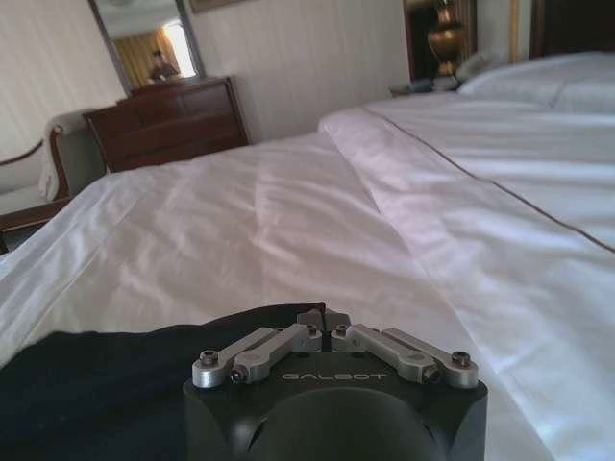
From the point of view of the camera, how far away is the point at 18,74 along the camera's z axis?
3014mm

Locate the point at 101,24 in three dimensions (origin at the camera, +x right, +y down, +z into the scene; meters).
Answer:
(-1.581, -1.633, 2.906)

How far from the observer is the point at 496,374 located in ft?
1.189

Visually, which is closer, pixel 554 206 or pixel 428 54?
pixel 554 206

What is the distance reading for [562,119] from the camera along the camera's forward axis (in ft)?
2.509

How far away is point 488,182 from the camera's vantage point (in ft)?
2.066

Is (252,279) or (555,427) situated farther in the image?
(252,279)

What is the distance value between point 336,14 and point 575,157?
3038 millimetres

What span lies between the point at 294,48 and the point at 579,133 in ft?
9.546

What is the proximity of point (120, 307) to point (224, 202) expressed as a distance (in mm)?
421

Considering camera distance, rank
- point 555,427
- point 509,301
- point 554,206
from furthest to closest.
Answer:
point 554,206 > point 509,301 > point 555,427

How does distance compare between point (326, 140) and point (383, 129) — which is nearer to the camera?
point (383, 129)

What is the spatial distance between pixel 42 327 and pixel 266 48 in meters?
3.059

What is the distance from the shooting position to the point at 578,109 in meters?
1.055

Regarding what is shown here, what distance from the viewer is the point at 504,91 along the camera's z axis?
4.514 feet

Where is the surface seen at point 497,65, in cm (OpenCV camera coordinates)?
(95.9, -83.4, 185.4)

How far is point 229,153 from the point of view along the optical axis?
1.537 meters

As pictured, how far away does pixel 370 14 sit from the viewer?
3125mm

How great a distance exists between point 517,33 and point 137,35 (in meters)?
2.701

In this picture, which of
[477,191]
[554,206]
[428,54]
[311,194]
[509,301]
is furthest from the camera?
[428,54]

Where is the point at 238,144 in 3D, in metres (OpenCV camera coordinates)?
(-0.520, -0.710, 3.003)

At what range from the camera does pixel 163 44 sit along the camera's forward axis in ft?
9.931

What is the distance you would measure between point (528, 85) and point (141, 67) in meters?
2.903
